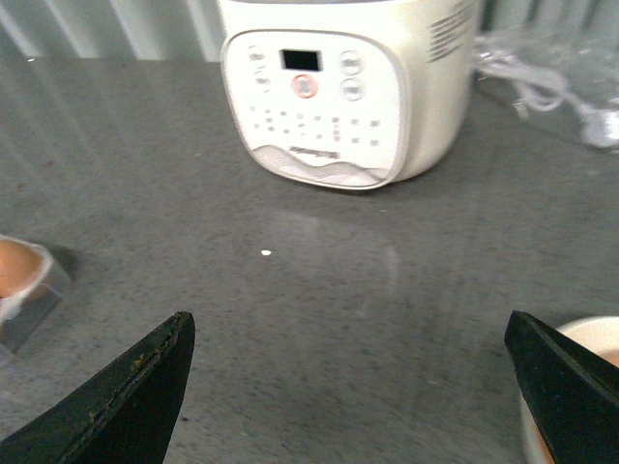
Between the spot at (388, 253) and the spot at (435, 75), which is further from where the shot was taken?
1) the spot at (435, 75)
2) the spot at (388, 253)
2

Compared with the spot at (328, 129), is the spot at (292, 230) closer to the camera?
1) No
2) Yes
1

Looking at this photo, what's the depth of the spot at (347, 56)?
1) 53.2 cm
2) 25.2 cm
2

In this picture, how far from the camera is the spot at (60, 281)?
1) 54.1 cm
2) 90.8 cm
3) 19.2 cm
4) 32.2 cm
4

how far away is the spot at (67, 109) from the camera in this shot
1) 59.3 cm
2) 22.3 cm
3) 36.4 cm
1

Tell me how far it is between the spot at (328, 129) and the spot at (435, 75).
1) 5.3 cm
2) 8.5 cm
2

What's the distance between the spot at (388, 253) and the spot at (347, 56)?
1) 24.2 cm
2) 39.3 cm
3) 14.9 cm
3

